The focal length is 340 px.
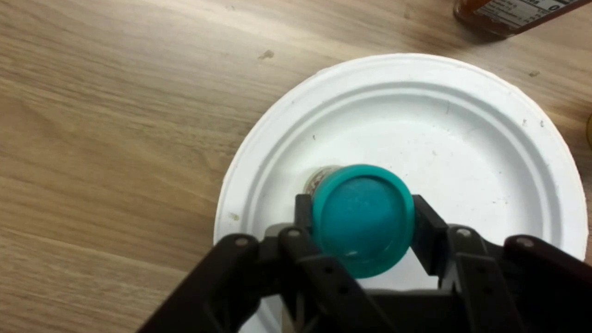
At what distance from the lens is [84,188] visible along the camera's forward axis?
20.6 cm

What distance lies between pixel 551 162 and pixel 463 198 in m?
0.050

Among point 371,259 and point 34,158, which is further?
point 34,158

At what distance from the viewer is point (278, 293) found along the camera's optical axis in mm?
121

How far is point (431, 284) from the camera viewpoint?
0.727ft

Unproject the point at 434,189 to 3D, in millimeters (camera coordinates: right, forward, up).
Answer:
(87, 215, -13)

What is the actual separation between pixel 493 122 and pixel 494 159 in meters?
0.025

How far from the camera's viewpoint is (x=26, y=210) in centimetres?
20.6

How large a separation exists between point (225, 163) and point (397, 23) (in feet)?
0.443

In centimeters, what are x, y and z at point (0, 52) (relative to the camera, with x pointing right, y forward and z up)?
(-17.2, 19.7, 6.7)

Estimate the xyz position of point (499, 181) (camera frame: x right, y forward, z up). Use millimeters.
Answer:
(125, 210, -8)

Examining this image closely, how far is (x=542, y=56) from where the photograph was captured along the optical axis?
21.3 centimetres

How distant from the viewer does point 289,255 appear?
0.111 metres

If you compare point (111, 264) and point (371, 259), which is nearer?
point (371, 259)

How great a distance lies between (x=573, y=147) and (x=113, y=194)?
0.292m

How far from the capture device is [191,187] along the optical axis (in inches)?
8.23

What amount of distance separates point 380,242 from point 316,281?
2.83 inches

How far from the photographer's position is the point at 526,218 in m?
0.205

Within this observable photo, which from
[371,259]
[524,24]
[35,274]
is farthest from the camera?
[35,274]

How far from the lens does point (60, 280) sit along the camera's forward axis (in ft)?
0.691

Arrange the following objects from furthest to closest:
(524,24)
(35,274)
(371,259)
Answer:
(35,274), (524,24), (371,259)

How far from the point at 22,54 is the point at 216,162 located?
0.128m
